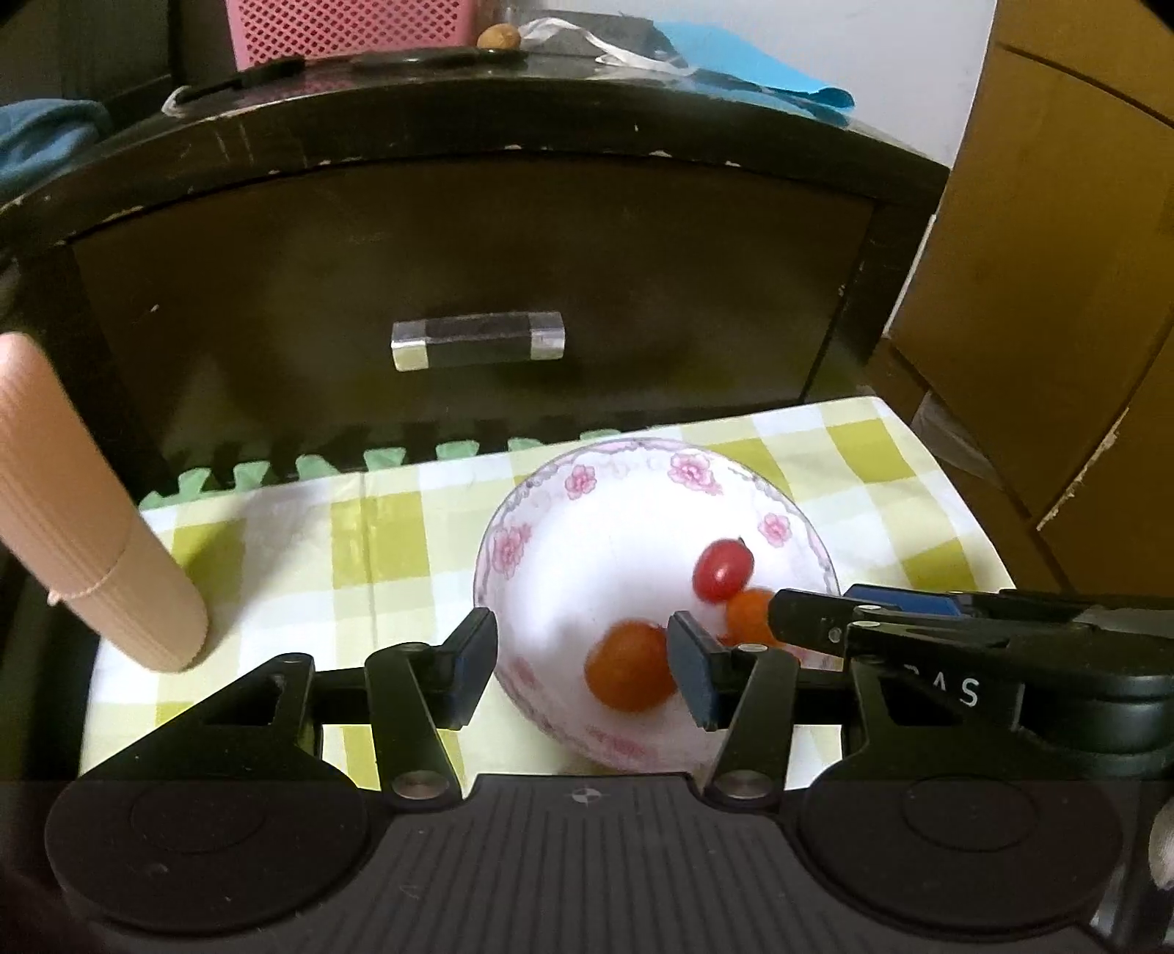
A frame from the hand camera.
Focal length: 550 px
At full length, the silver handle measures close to 9.2 centimeters.
